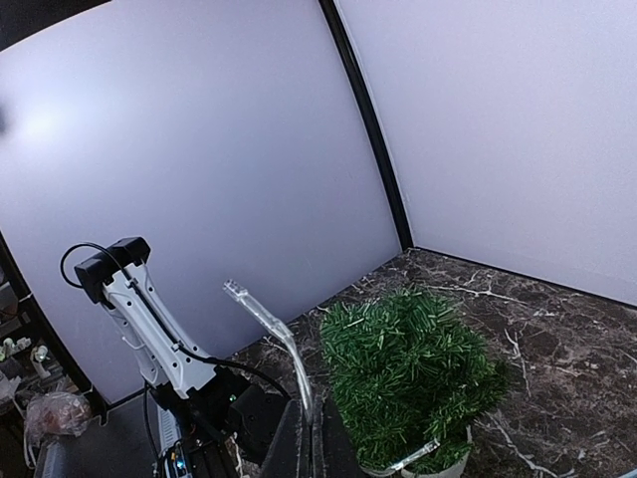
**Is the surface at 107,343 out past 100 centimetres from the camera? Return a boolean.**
False

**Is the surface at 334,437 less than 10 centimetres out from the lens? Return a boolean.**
True

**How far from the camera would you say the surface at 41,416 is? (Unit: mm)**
623 millimetres

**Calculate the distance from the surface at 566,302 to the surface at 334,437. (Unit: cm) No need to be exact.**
69 centimetres

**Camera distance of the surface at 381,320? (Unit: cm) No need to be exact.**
27 centimetres

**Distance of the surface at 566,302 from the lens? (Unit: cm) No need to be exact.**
54 centimetres

